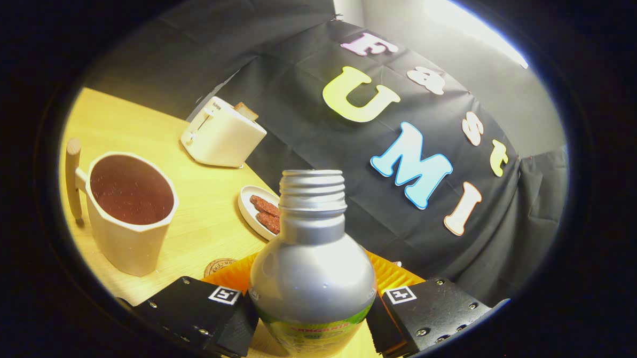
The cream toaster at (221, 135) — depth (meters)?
Approximately 0.337 meters.
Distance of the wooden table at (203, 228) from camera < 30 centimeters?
Yes.
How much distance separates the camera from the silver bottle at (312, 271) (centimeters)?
Approximately 6.5 centimeters.
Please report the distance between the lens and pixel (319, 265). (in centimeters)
Approximately 6.7 centimeters.
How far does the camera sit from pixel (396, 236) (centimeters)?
Approximately 62.7 centimeters.
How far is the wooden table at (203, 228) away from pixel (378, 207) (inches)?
Approximately 23.4 inches.
